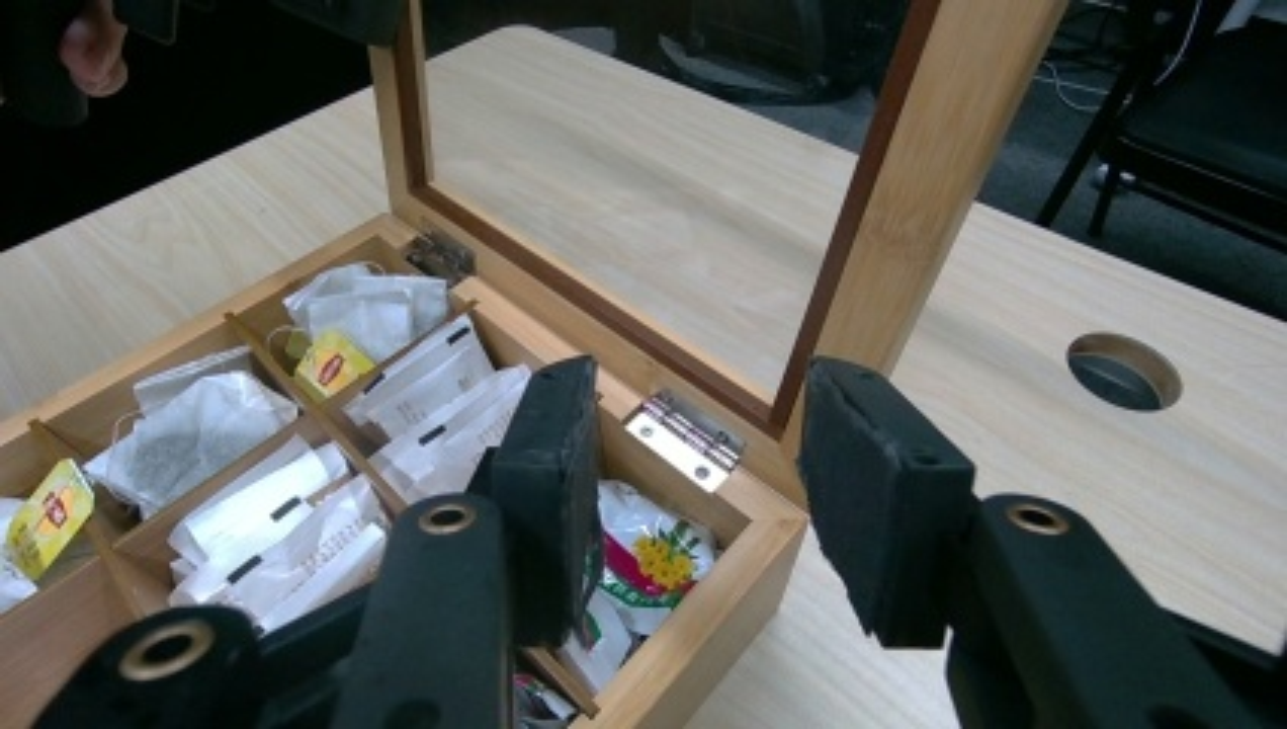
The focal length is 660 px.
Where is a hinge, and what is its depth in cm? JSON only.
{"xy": [699, 448], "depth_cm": 21.3}
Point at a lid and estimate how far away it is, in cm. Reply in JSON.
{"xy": [672, 208], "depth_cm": 20.9}
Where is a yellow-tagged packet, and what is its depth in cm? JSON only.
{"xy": [50, 517], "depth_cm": 20.5}
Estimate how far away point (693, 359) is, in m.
0.215
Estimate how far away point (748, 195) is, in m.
0.191
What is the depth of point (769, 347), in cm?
19.9
